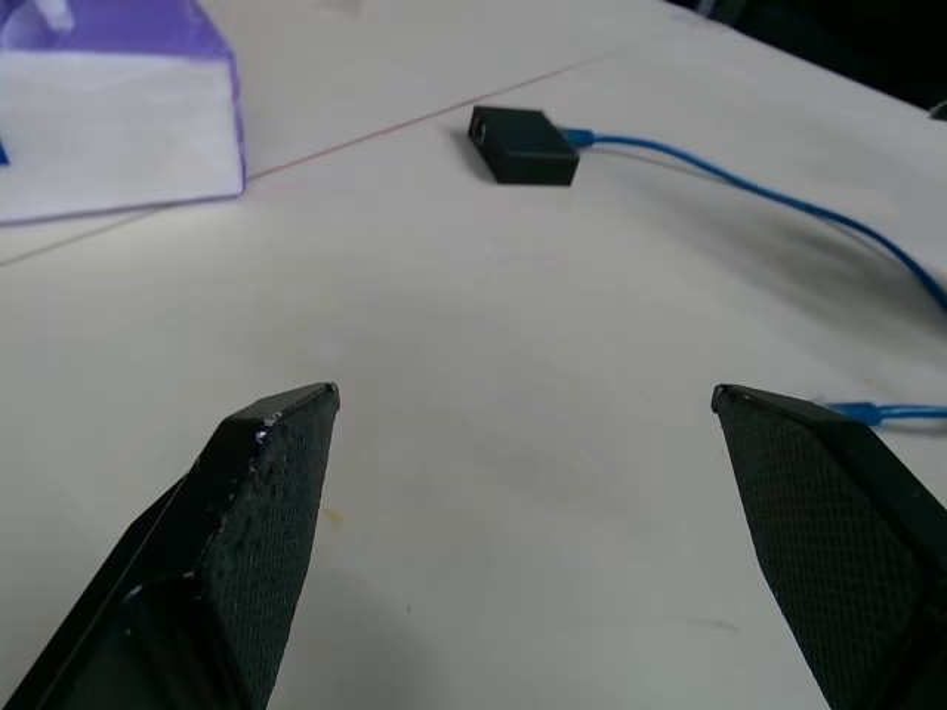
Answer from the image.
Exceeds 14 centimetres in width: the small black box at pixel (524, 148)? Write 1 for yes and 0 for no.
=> 0
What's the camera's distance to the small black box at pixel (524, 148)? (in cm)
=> approximately 30.3 centimetres
